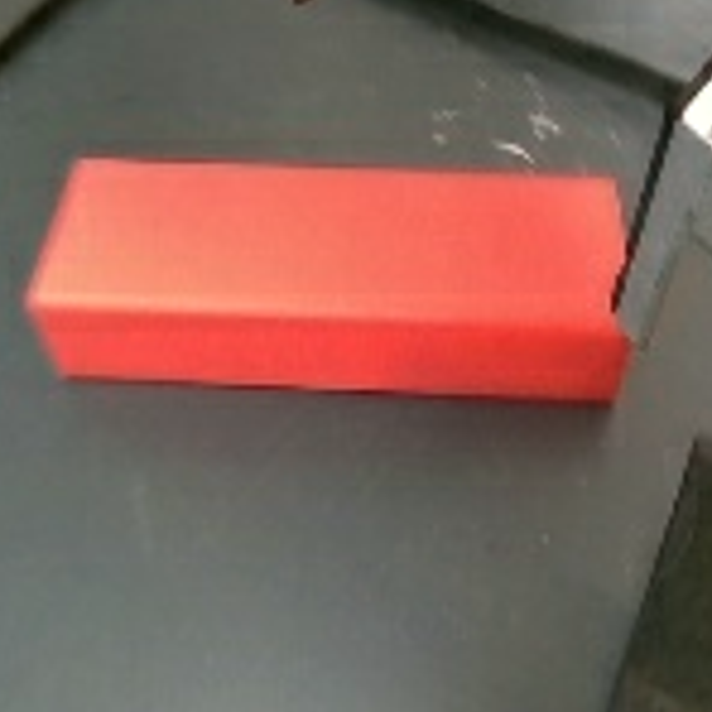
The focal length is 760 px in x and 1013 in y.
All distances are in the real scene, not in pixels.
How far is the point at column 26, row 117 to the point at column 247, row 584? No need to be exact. 0.16 m
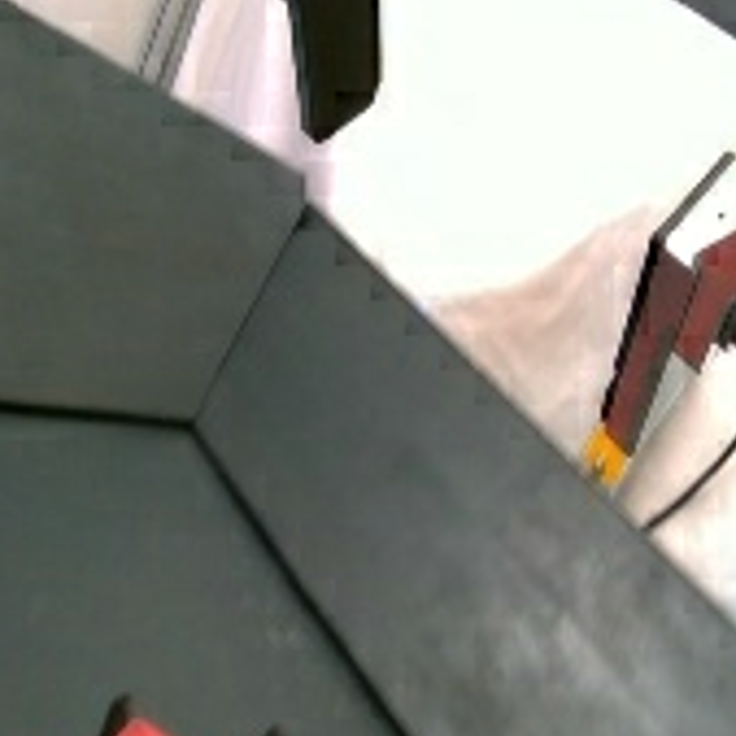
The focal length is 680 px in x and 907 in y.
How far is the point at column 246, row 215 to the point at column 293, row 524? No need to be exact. 0.24 m
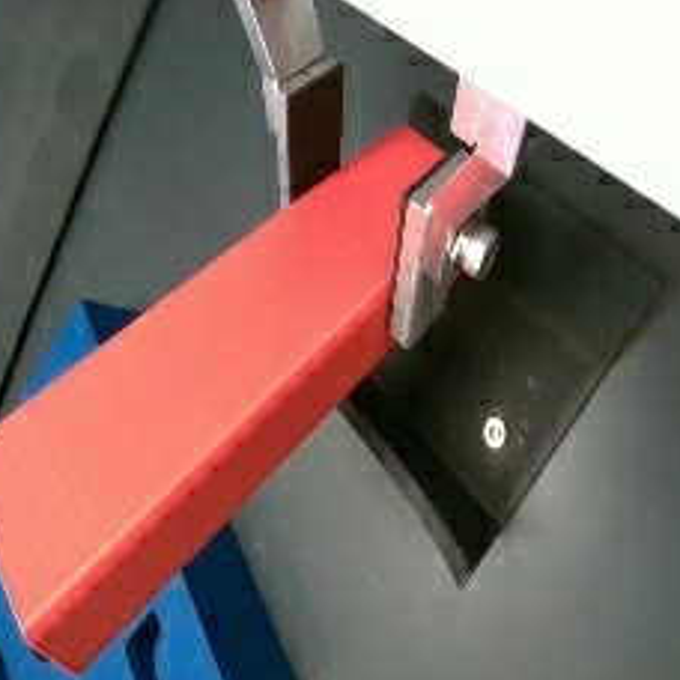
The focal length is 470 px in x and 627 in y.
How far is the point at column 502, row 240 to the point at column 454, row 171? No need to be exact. 0.10 m
